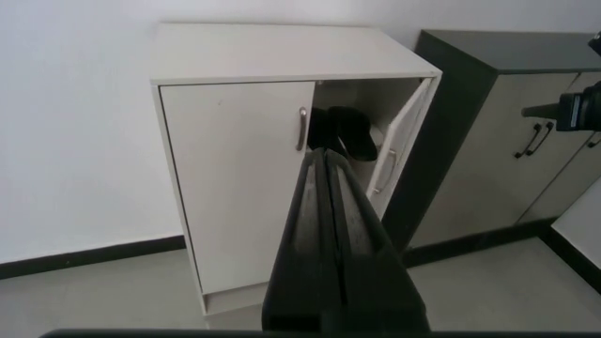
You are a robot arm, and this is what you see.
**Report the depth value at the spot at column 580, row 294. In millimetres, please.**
1043 millimetres.

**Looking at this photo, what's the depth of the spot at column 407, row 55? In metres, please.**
0.561 metres.

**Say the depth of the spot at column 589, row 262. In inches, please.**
43.8 inches.

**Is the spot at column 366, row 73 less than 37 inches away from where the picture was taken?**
Yes.

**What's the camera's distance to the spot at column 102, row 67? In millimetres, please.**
592 millimetres.

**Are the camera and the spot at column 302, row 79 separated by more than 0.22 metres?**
Yes.

